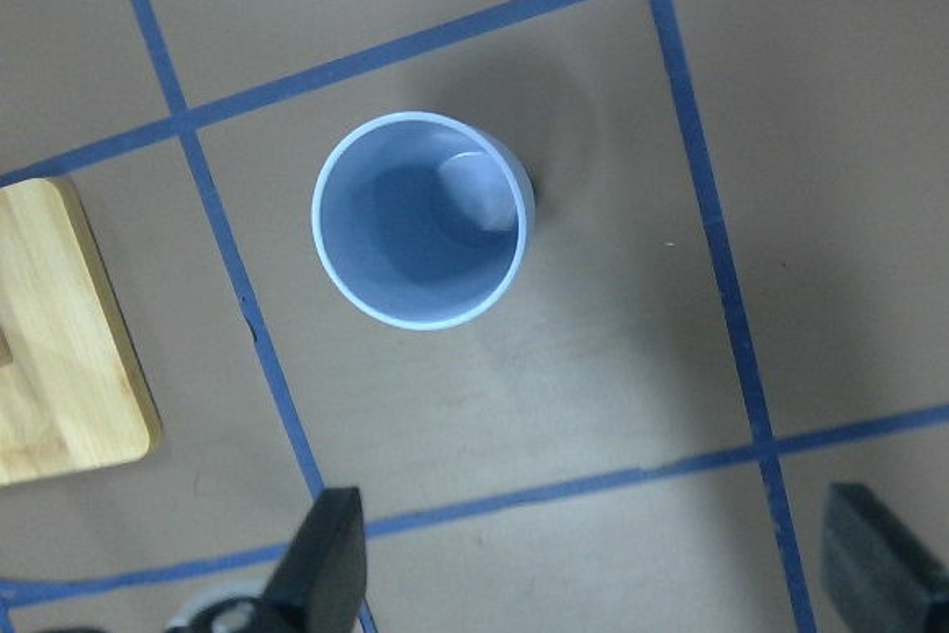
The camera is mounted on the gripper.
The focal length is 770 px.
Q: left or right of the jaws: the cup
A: left
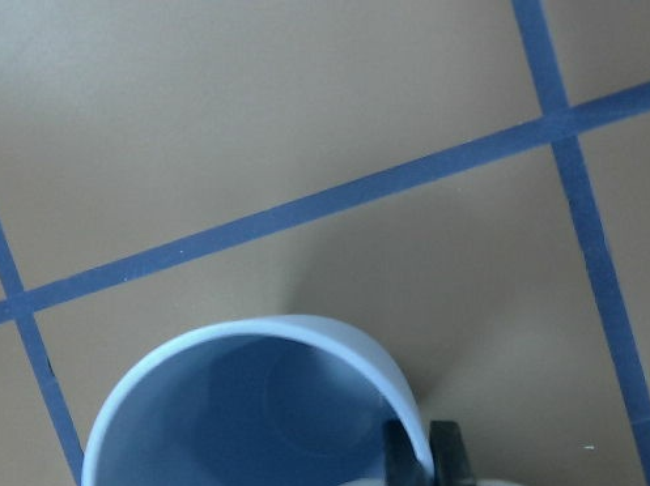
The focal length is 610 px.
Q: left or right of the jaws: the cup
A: left
